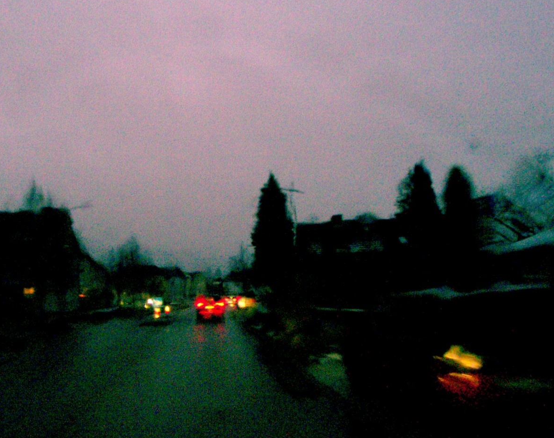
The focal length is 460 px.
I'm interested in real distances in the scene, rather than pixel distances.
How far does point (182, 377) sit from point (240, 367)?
4.74ft

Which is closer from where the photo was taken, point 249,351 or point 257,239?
point 249,351

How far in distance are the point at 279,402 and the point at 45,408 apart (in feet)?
11.1

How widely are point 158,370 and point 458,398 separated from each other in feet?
20.3

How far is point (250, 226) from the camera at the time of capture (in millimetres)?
39667

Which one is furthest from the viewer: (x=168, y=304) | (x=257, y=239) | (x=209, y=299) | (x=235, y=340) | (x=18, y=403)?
(x=257, y=239)

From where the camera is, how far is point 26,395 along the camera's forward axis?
258 inches

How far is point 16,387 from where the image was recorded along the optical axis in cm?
719

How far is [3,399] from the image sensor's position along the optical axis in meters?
6.32

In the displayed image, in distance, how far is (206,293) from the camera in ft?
89.1

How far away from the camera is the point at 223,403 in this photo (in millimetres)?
6199

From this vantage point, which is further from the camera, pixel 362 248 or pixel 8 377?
pixel 362 248

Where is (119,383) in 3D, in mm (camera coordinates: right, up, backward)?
(-2838, -2893, -7546)

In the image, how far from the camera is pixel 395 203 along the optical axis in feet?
178

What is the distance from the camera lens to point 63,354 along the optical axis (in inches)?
464

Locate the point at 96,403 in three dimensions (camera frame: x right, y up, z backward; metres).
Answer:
(-2.66, -2.65, -6.08)

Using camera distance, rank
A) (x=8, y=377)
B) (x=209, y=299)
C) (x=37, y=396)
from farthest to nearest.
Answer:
(x=209, y=299) > (x=8, y=377) > (x=37, y=396)

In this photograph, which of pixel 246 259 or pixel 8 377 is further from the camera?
pixel 246 259

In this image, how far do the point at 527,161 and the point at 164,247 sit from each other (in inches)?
743

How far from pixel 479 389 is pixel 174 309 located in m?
28.6

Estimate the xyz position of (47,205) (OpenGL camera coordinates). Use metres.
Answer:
(-13.25, 0.93, -24.75)

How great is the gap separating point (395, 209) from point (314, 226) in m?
13.0

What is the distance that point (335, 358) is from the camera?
376 inches
